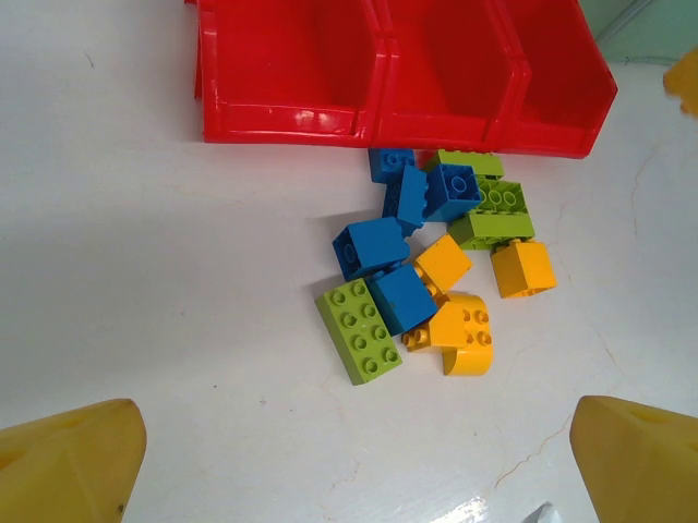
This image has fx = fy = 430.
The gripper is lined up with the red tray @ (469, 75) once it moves 4.1 inches right and 2.2 inches up.
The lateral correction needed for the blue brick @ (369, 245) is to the right.
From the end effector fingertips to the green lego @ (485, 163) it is 12.3 inches.
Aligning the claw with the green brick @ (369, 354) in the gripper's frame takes 0.4 inches right and 4.0 inches down.
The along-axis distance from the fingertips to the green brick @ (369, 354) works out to 6.0 inches.
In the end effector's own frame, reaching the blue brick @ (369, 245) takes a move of 0.4 inches right, 1.7 inches down and 7.7 inches forward.
